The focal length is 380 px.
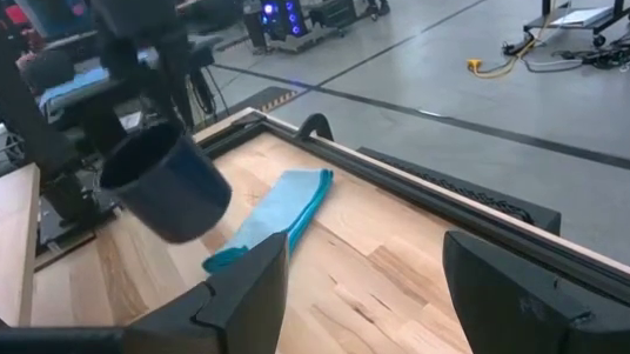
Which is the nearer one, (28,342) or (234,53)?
(28,342)

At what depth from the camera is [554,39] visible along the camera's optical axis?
2966mm

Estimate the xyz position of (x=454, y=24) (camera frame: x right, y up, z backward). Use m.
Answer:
(1.484, 1.625, -4.000)

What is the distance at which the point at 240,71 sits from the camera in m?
4.834

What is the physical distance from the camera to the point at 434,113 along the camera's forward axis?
2557 millimetres

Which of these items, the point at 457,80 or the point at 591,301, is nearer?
the point at 591,301

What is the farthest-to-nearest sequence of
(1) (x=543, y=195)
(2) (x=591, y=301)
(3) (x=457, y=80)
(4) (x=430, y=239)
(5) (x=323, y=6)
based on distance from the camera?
(5) (x=323, y=6)
(3) (x=457, y=80)
(1) (x=543, y=195)
(4) (x=430, y=239)
(2) (x=591, y=301)

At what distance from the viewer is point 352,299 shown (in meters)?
0.380

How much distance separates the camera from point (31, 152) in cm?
55.4

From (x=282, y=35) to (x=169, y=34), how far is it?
4.903 m

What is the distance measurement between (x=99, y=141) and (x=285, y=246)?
1025 mm

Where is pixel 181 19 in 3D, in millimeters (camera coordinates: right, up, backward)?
(-117, 138, -339)

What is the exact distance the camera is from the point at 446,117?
246.6 centimetres

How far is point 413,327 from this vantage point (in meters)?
0.334

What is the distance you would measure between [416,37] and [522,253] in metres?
4.095

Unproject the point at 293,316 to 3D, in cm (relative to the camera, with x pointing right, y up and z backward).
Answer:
(-2.2, -14.1, -38.4)

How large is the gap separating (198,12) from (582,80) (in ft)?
9.034

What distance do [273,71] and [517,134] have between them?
117.96 inches

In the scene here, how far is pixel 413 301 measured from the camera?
1.169 ft

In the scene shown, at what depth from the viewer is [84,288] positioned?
52.7cm

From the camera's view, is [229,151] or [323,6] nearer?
[229,151]

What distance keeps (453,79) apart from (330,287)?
9.381ft

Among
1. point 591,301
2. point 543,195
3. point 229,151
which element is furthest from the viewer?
point 543,195
